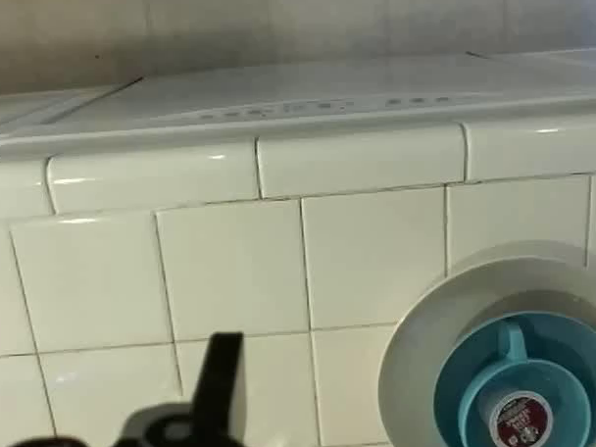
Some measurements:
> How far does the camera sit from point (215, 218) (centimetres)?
roughly 55.3 cm
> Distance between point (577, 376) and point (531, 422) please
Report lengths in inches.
roughly 2.2 in
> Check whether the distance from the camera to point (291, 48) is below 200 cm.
yes
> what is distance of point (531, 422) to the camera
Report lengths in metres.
roughly 0.540 m
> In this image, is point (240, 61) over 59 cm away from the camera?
yes
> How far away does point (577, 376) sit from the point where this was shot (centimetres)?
roughly 56.1 cm
